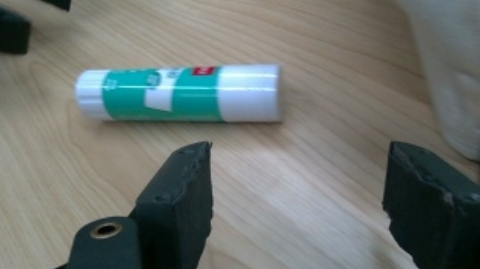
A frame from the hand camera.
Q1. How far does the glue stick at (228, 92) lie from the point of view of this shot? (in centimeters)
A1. 14

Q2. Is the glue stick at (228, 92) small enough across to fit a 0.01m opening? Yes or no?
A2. No

